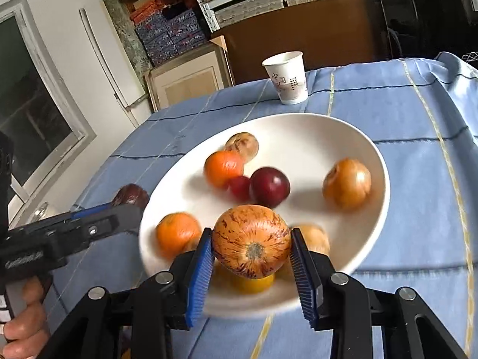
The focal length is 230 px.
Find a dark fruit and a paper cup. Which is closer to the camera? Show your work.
Dark fruit: pixel (269, 184), depth ≈ 21.2 cm
Paper cup: pixel (284, 68), depth ≈ 35.7 cm
Compare the depths: 21.2 < 35.7
Closer to the camera: dark fruit
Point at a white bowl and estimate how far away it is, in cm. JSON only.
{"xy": [303, 145], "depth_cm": 28.5}
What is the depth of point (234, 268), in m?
0.11
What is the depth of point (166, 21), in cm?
123.1
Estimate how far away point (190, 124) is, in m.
0.50
